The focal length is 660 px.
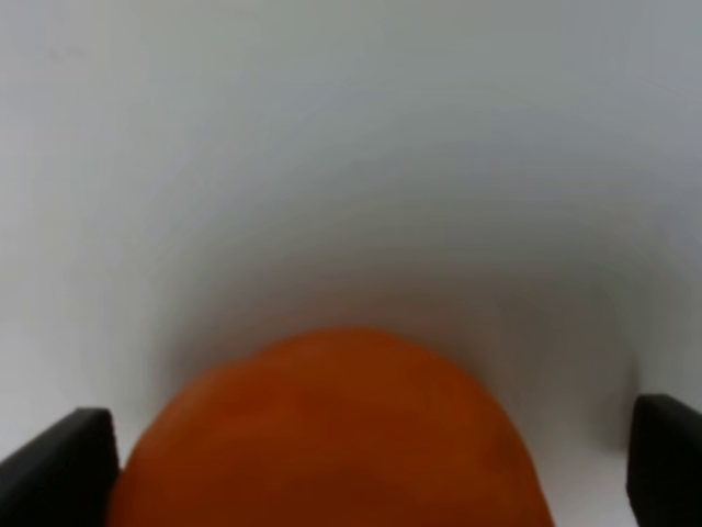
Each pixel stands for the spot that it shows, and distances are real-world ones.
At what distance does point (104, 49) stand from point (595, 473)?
0.397ft

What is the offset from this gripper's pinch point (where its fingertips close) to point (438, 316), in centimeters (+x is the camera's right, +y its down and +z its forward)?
(1.2, -2.1, 0.5)

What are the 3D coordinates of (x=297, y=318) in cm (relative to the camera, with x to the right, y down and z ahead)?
(-1.0, 1.0, 12.7)

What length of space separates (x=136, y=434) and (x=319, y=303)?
1.89 inches

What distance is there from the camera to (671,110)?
11.2 cm

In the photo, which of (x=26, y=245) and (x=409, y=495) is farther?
(x=26, y=245)

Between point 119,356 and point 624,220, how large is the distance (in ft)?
0.325

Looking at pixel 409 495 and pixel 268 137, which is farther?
pixel 268 137

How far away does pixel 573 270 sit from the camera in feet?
0.396

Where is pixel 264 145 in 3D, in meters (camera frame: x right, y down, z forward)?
(-0.015, -0.022, 0.119)

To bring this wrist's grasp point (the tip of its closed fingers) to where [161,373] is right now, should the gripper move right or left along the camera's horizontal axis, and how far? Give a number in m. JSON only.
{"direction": "left", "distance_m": 0.042}

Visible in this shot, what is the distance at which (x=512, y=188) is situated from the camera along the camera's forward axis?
11.7 centimetres

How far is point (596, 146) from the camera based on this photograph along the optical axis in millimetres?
115

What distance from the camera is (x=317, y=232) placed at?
12.2 centimetres

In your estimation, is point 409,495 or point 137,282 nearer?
point 409,495

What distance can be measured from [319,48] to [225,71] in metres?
0.017

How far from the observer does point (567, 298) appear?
0.401ft

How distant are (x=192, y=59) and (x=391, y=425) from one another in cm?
7.1

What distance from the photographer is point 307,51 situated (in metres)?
0.114

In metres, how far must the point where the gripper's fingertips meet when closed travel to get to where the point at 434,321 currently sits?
0.024

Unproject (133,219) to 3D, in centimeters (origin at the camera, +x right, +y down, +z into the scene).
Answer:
(-4.1, -0.9, 12.5)

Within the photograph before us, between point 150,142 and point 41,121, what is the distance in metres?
0.020

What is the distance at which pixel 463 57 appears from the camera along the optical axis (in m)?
0.113

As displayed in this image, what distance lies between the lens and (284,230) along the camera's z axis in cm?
12.3
